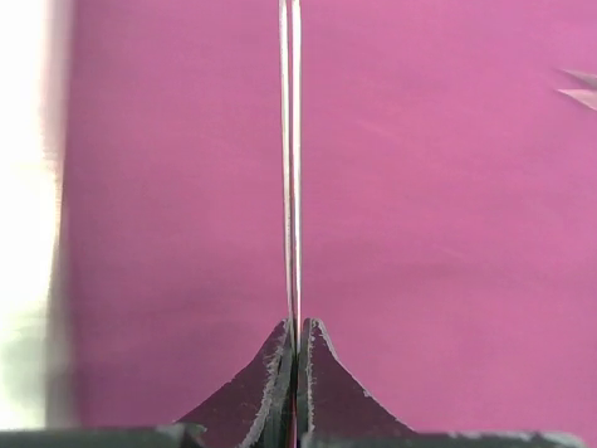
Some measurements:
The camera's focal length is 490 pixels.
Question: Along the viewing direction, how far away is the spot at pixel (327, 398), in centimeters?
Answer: 8.5 cm

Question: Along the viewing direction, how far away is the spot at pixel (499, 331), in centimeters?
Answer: 23.5 cm

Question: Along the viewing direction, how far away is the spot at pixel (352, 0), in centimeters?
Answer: 22.7 cm

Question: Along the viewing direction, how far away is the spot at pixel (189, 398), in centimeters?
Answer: 18.8 cm

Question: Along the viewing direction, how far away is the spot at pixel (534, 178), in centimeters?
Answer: 25.0 cm

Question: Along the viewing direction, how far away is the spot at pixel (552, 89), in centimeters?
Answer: 26.0 cm

